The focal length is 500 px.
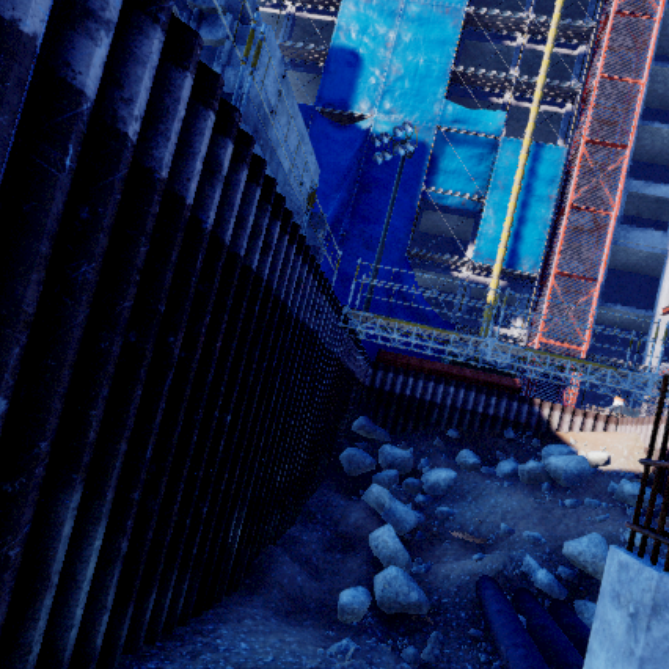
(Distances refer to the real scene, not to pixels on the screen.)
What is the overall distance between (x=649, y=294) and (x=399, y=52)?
23.3 metres

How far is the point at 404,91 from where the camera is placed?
111 ft

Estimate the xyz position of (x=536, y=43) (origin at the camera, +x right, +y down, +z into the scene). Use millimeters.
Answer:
(15028, -21248, 39400)

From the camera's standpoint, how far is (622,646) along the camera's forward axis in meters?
2.50

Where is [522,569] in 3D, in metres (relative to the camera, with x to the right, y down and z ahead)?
(5.02, 6.29, 12.67)

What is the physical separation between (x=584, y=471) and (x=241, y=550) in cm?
1422

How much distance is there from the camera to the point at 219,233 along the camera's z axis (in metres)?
5.77

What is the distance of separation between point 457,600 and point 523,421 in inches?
506

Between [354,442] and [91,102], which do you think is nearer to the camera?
[91,102]

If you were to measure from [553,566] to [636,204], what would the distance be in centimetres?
2989

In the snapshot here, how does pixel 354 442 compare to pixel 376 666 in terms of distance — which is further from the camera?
pixel 354 442

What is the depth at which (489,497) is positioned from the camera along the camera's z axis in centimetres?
1793

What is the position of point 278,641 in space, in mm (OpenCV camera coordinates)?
(-827, 4609, 7081)

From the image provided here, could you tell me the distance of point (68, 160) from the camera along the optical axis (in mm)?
3347

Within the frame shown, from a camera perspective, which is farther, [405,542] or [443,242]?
[443,242]

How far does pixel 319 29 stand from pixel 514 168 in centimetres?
1822

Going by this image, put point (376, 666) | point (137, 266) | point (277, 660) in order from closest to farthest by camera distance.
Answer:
1. point (137, 266)
2. point (277, 660)
3. point (376, 666)

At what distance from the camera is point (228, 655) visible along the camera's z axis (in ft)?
20.1

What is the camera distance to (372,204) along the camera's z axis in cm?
3257

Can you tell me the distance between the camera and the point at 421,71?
3377cm

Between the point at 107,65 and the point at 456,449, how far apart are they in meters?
21.1

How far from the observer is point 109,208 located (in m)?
3.80

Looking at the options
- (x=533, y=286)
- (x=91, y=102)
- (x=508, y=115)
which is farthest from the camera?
(x=508, y=115)
